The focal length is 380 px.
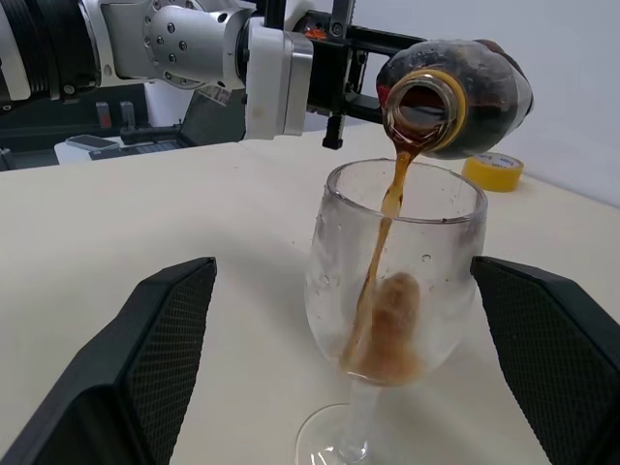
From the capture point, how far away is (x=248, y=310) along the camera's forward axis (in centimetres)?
31.6

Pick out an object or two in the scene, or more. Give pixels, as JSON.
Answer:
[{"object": "drink", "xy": [387, 207]}]

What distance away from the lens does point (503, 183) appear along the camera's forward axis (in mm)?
574

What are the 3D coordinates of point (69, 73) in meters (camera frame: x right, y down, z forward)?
(-0.142, -0.097, 0.228)

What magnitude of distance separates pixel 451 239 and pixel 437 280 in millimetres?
15

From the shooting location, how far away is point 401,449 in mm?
229

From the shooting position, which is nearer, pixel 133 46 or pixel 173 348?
pixel 173 348

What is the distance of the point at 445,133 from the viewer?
141 mm

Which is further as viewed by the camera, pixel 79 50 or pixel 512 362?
pixel 79 50

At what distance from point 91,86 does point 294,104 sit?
139 millimetres

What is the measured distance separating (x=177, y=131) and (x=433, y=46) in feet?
3.028

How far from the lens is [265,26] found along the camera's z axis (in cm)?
20.0

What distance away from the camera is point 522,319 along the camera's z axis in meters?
0.080

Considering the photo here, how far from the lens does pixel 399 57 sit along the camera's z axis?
0.145 metres

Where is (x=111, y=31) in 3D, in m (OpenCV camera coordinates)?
(-0.118, -0.124, 0.231)

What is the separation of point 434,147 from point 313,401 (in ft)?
0.600

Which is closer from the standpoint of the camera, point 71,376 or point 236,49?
point 71,376

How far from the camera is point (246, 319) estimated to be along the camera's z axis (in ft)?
1.007
